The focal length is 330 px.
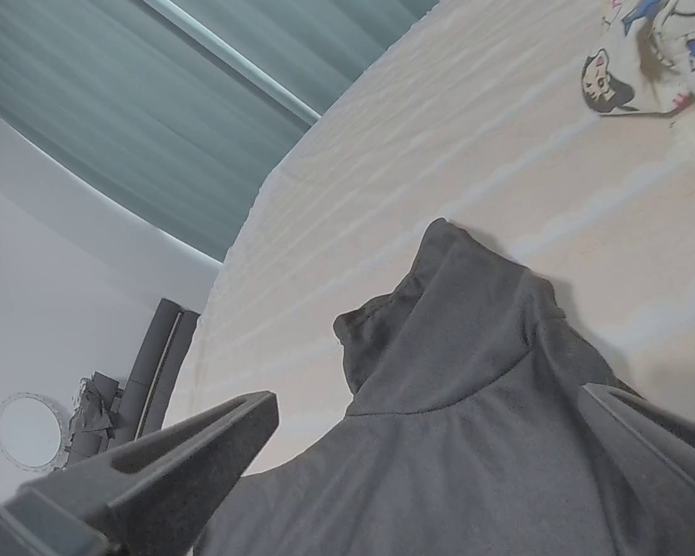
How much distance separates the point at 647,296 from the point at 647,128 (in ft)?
0.367

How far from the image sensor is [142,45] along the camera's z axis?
1234mm

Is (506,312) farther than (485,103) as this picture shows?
No

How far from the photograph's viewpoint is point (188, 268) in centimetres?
247.4

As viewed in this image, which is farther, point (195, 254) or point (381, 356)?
point (195, 254)

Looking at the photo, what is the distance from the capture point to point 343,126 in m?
0.767

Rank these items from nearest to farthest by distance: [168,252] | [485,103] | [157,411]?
[485,103], [157,411], [168,252]

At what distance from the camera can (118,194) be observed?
6.774 ft

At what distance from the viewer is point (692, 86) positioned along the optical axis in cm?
8.4

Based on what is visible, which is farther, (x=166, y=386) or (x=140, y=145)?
(x=166, y=386)

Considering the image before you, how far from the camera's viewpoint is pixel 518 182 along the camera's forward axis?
21.3 centimetres

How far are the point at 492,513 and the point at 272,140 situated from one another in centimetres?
174.7

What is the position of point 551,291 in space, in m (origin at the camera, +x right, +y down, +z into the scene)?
(0.100, 0.009, 0.142)

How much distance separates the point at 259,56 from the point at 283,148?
0.490 m

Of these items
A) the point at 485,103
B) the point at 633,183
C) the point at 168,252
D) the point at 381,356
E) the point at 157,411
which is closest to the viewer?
the point at 633,183

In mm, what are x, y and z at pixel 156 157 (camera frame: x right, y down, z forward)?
(-1172, -667, 1792)

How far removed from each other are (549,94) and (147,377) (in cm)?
245.3

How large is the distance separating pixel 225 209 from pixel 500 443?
2202 mm

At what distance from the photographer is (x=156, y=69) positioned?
1.335 m

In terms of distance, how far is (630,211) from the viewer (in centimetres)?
13.2

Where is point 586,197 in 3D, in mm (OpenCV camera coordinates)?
(143, -46, 159)

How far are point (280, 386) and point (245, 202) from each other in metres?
1.819

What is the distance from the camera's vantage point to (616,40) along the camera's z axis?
0.117 m
